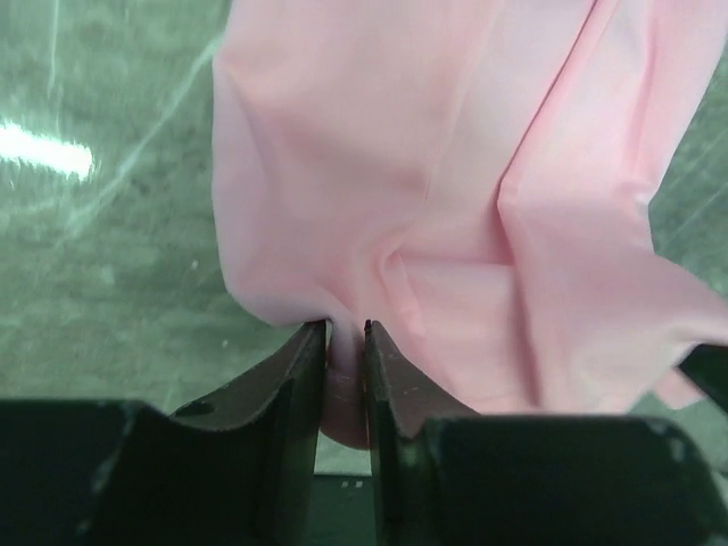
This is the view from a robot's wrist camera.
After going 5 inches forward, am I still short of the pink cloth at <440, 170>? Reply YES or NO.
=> NO
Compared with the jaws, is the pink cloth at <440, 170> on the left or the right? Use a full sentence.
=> To grasp the pink cloth at <440, 170>, the jaws have to slide right.
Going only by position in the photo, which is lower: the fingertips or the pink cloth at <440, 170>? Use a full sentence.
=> In the photo, the fingertips appear lower than the pink cloth at <440, 170>.
